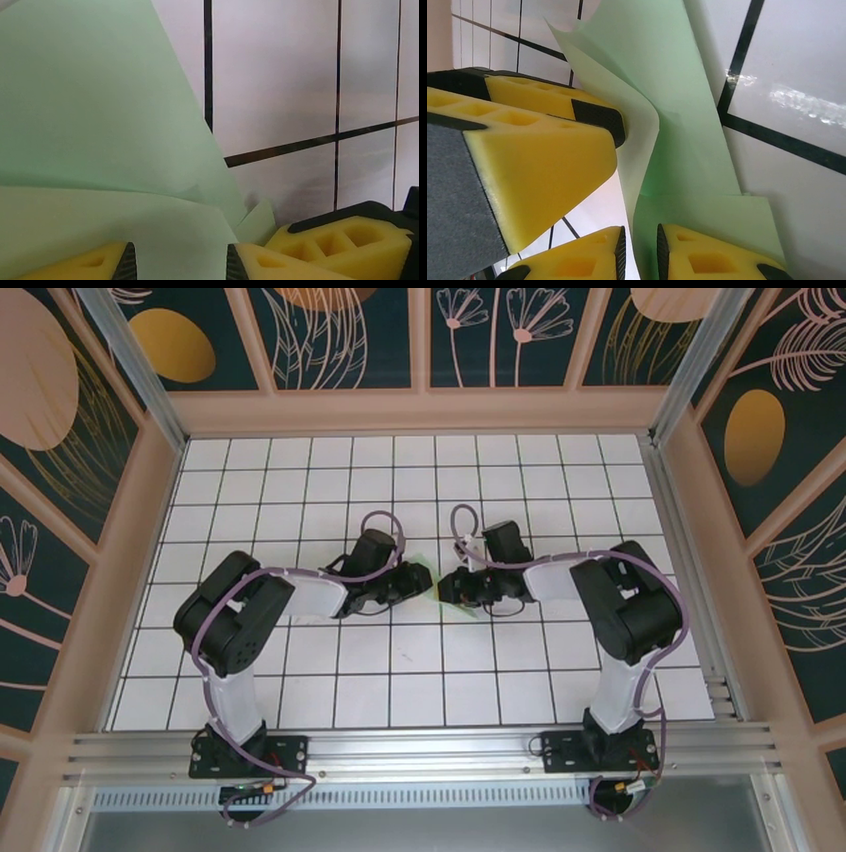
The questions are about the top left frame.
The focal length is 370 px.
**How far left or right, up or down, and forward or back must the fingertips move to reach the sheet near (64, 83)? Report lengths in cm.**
left: 2.7; up: 4.2; forward: 1.2

